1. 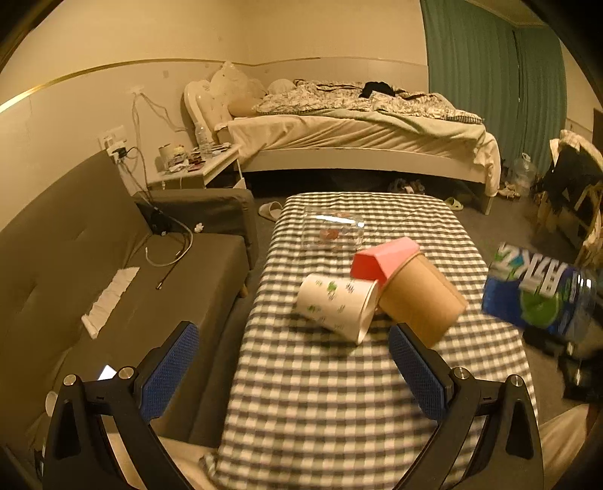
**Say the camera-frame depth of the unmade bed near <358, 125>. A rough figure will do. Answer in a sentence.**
Along the camera's viewing axis, the unmade bed near <358, 125> is 117 cm out.

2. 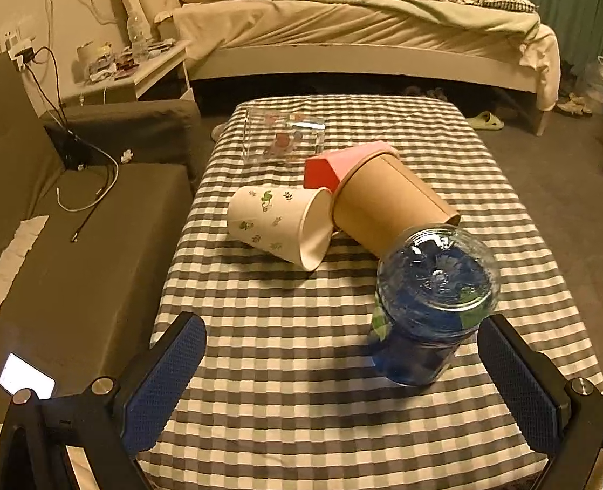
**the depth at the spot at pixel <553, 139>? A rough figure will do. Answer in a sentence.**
Along the camera's viewing axis, the spot at pixel <553, 139> is 138 cm out.

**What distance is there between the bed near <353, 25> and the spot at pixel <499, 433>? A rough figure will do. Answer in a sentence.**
The estimated distance from the spot at pixel <499, 433> to the bed near <353, 25> is 146 cm.

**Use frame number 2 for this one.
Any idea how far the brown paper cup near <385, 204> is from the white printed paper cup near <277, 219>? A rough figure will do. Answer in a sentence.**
From the brown paper cup near <385, 204> to the white printed paper cup near <277, 219> it is 9 cm.

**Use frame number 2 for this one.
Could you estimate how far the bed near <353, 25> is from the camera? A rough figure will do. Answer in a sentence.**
The bed near <353, 25> lies at roughly 117 cm from the camera.

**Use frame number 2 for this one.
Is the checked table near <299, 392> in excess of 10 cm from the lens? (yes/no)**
yes

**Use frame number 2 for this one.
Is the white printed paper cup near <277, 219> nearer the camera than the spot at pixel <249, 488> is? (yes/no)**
no

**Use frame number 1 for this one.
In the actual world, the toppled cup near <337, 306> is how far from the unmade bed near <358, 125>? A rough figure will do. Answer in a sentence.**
The distance of the toppled cup near <337, 306> from the unmade bed near <358, 125> is about 130 cm.

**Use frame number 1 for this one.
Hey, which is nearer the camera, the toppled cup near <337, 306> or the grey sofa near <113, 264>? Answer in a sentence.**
Depth-wise, of the toppled cup near <337, 306> and the grey sofa near <113, 264>, the nearer is the toppled cup.

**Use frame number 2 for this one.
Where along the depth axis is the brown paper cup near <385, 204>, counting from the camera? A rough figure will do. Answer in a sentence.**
The brown paper cup near <385, 204> appears at a camera distance of 26 cm.

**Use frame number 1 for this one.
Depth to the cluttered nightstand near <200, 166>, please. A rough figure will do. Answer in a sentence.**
The cluttered nightstand near <200, 166> has a depth from the camera of 99 cm.

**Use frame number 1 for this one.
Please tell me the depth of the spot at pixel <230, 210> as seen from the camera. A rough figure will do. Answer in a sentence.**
Relative to the camera, the spot at pixel <230, 210> sits at a depth of 80 cm.

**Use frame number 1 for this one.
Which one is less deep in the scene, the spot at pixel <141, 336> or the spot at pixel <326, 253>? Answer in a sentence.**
Looking at the spot at pixel <141, 336> and the spot at pixel <326, 253>, what sits nearer the lens is the spot at pixel <326, 253>.

